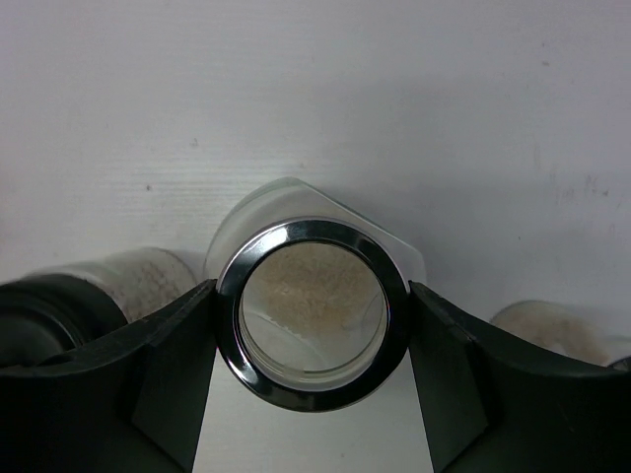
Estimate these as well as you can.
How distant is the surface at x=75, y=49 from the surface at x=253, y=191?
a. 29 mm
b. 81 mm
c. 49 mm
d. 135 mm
d
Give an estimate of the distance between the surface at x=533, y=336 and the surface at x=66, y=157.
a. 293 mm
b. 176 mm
a
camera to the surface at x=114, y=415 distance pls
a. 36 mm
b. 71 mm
b
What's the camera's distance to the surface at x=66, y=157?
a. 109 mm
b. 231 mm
b
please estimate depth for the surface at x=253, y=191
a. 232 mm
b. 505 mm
a
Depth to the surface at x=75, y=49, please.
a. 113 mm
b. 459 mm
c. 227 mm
c
